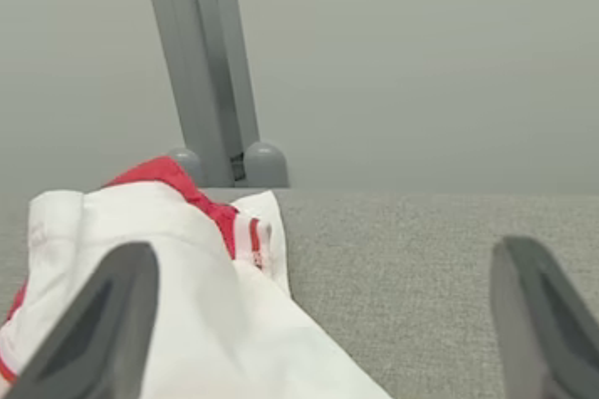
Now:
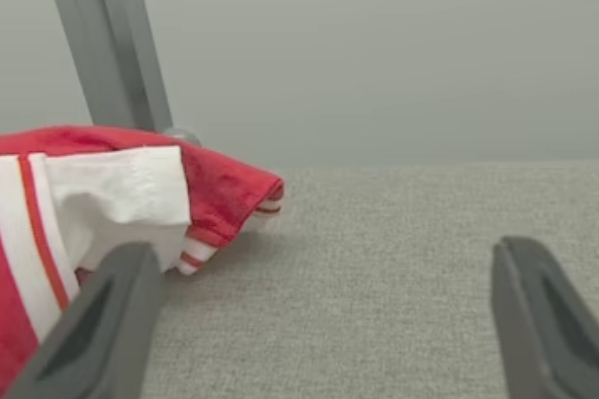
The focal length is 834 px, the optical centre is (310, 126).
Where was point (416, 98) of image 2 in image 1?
[505, 122]
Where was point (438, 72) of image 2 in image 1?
[529, 98]
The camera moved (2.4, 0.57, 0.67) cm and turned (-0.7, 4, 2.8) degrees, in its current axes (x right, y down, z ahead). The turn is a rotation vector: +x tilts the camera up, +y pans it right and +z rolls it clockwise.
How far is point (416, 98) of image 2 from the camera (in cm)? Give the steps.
In image 1: (505, 122)
Lens distortion: small
Without the rotation = (505, 122) rotated by (0.7, -4, -2.8) degrees = (444, 104)
Shift in x = 444 - 416 = 28 px
Pixels from centre = 444 - 310 = 134 px
Depth = (focal length × move right - pixels from centre × move ahead) / shift = (834 × 2.4 - 134 × 0.67) / 28 = (2001.6 - 89.78) / 28 = 1911.82 / 28 = 68.3 cm
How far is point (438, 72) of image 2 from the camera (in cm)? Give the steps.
In image 1: (529, 98)
Lens distortion: small
Without the rotation = (529, 98) rotated by (0.7, -4, -2.8) degrees = (466, 79)
Shift in x = 466 - 438 = 28 px
Pixels from centre = 466 - 310 = 156 px
Depth = (focal length × move right - pixels from centre × move ahead) / shift = (834 × 2.4 - 156 × 0.67) / 28 = (2001.6 - 104.52) / 28 = 1897.08 / 28 = 67.8 cm
